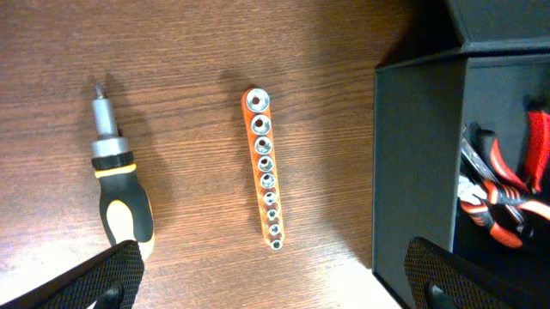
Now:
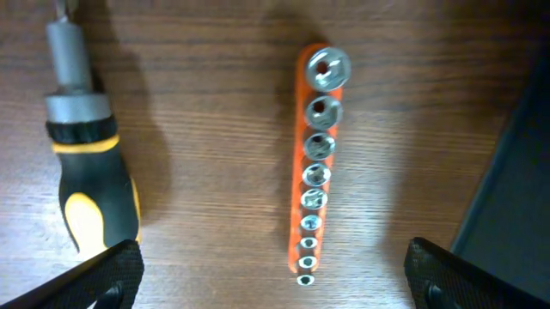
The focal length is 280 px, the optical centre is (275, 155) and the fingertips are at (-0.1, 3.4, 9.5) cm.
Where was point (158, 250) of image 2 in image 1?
[166, 252]
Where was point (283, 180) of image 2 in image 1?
[248, 178]
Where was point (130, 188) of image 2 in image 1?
[146, 198]
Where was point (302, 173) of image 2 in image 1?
[256, 165]
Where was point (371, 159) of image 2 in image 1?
[301, 153]
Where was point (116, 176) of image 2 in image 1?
[137, 189]
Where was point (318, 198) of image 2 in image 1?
[270, 180]
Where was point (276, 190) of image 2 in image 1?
[245, 186]
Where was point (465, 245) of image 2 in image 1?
[378, 201]
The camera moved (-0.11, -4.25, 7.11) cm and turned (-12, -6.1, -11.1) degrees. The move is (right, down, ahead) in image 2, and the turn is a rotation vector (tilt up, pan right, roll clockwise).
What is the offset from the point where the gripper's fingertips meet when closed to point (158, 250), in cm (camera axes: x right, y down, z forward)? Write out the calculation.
In image 1: (166, 252)
Lens distortion: small
Corrected for the turn = (166, 252) rotated by (12, 6.1, 11.1) degrees = (193, 170)
Disparity in y = 170 - 250 = -80 px
Pixels from centre = 170 - 155 = 15 px
Depth = (focal length * move down - pixels from centre * move ahead) / disparity = (280 * (-4.25) - 15 * 7.11) / (-80) = (-1190 - 106.65) / (-80) = -1296.65 / (-80) = 16.2 cm
Right of the camera = (x - centre x) * depth / focal length = (158 - 275) * 16.2 / 280 = -6.8 cm
Down from the camera = (y - centre y) * depth / focal length = (250 - 155) * 16.2 / 280 = 5.5 cm
From the fingertips = (right, down, depth) - fingertips = (-6.8, 5.5, 16.2) - (-0.1, 3.4, 9.5) = (-6.7, 2.1, 6.7) cm
If I closed now, would that point be between the fingertips? no
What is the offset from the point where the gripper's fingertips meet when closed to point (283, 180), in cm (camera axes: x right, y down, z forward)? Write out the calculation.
In image 1: (248, 178)
Lens distortion: small
Corrected for the turn = (248, 178) rotated by (12, 6.1, 11.1) degrees = (280, 117)
Disparity in y = 117 - 180 = -63 px
Pixels from centre = 117 - 155 = -38 px
Depth = (focal length * move down - pixels from centre * move ahead) / disparity = (280 * (-4.25) - (-38) * 7.11) / (-63) = (-1190 - (-270.18)) / (-63) = -919.82 / (-63) = 14.6 cm
Right of the camera = (x - centre x) * depth / focal length = (283 - 275) * 14.6 / 280 = 0.4 cm
Down from the camera = (y - centre y) * depth / focal length = (180 - 155) * 14.6 / 280 = 1.3 cm
From the fingertips = (right, down, depth) - fingertips = (0.4, 1.3, 14.6) - (-0.1, 3.4, 9.5) = (0.5, -2.1, 5.1) cm
If I closed now, would that point be between the fingertips? no
